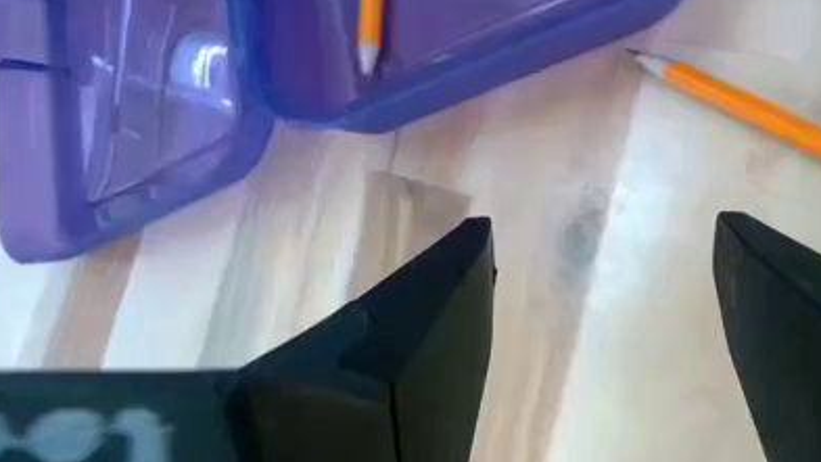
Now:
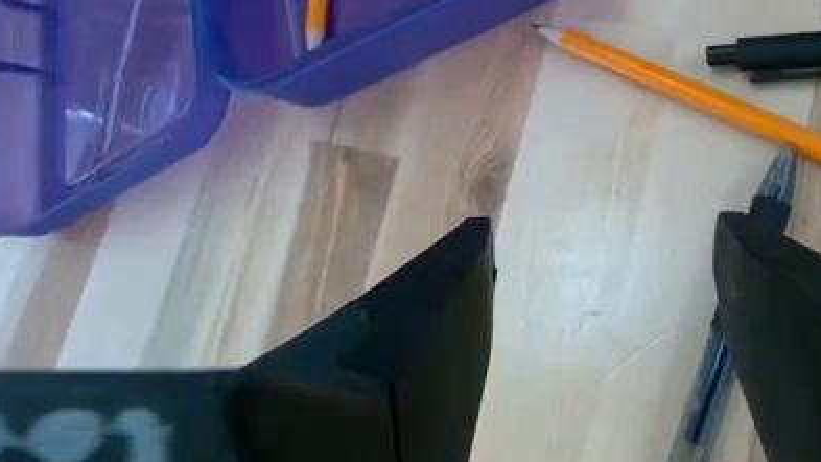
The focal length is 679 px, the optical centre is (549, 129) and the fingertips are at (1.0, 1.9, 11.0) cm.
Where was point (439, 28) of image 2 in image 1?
[521, 62]
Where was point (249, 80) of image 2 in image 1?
[297, 118]
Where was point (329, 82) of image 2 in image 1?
[388, 117]
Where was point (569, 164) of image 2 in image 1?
[671, 215]
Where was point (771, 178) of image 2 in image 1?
out of view
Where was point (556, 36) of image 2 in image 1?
[658, 67]
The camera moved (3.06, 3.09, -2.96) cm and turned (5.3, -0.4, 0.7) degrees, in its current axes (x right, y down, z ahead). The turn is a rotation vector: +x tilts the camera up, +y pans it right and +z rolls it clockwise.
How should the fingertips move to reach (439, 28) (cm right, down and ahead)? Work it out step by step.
Same point in image 1: (521, 62)
Lens distortion: small
Corrected for the turn = (521, 62) rotated by (-5.3, 0.4, -0.7) degrees = (525, 125)
Disparity in y = 125 − 28 = 97 px
Pixels from centre = 125 − 129 = -4 px
Depth = (focal length × move down − pixels from centre × move ahead) ÷ disparity = (679 × 3.09 − (-4) × (-2.96)) ÷ 97 = (2098.11 − 11.84) ÷ 97 = 2086.27 ÷ 97 = 21.5 cm
Right of the camera = (x − centre x) × depth ÷ focal length = (439 − 549) × 21.5 ÷ 679 = -3.5 cm
Down from the camera = (y − centre y) × depth ÷ focal length = (28 − 129) × 21.5 ÷ 679 = -3.2 cm
From the fingertips = (right, down, depth) − fingertips = (-3.5, -3.2, 21.5) − (1.0, 1.9, 11.0) = (-4.5, -5.1, 10.5) cm
Is that point where the fingertips would close? no
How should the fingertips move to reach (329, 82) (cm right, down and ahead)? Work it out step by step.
Same point in image 1: (388, 117)
Lens distortion: small
Corrected for the turn = (388, 117) rotated by (-5.3, 0.4, -0.7) degrees = (393, 182)
Disparity in y = 182 − 82 = 100 px
Pixels from centre = 182 − 129 = 53 px
Depth = (focal length × move down − pixels from centre × move ahead) ÷ disparity = (679 × 3.09 − 53 × (-2.96)) ÷ 100 = (2098.11 − (-156.88)) ÷ 100 = 2254.99 ÷ 100 = 22.5 cm
Right of the camera = (x − centre x) × depth ÷ focal length = (329 − 549) × 22.5 ÷ 679 = -7.3 cm
Down from the camera = (y − centre y) × depth ÷ focal length = (82 − 129) × 22.5 ÷ 679 = -1.6 cm
From the fingertips = (right, down, depth) − fingertips = (-7.3, -1.6, 22.5) − (1.0, 1.9, 11.0) = (-8.3, -3.5, 11.5) cm
Is that point where the fingertips would close? no
